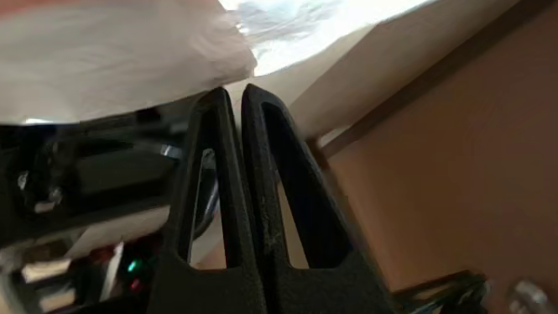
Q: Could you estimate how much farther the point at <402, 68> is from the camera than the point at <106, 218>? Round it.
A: ~31 inches
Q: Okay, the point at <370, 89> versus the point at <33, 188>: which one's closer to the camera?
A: The point at <33, 188>
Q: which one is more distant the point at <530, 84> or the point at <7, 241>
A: The point at <530, 84>
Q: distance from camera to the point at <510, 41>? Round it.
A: ~45 inches
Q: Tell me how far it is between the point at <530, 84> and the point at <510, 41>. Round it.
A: ~4 inches
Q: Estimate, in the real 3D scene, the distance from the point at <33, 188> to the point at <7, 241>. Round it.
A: ~2 inches
